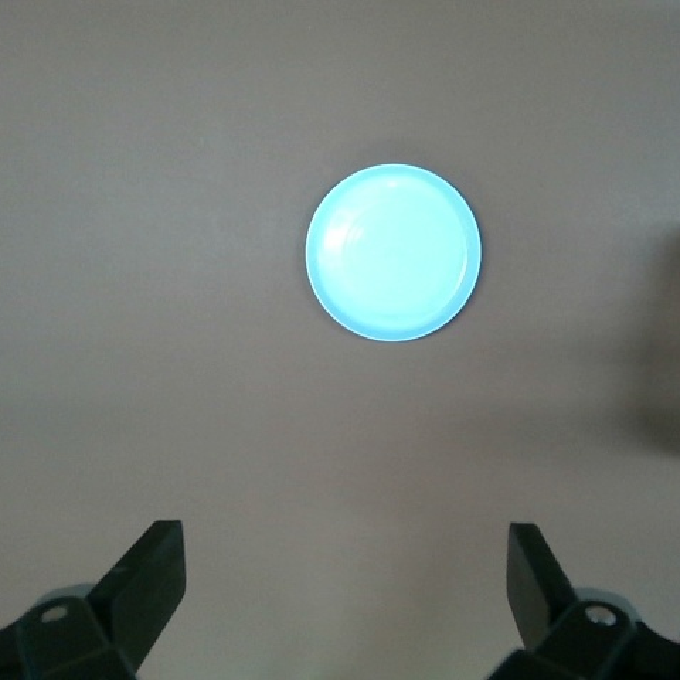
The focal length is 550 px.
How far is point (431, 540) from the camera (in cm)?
63.7
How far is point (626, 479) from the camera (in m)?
0.61
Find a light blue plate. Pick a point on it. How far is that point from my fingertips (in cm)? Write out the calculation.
Where the fingertips would meet: at (345, 553), depth ≈ 16.4 cm
Light blue plate: at (393, 240), depth ≈ 58.9 cm
Forward = object depth − fingertip depth = 58.9 − 16.4 = 42.5 cm
Right of the fingertips ≈ 2.4 cm
Down from the fingertips ≈ -17.6 cm
Total distance = √(forward² + right² + down²) = √(42.5² + 2.4² + (-17.6)²) = 46.1 cm
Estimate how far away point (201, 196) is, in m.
0.60
